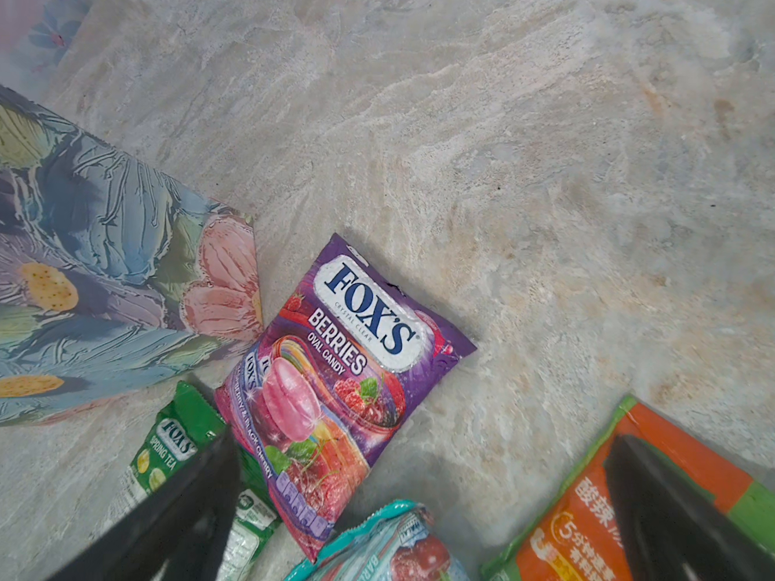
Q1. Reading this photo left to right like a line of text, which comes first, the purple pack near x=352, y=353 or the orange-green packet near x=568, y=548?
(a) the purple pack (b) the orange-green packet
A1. a

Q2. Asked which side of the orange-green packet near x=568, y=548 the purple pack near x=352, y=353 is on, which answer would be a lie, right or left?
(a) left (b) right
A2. b

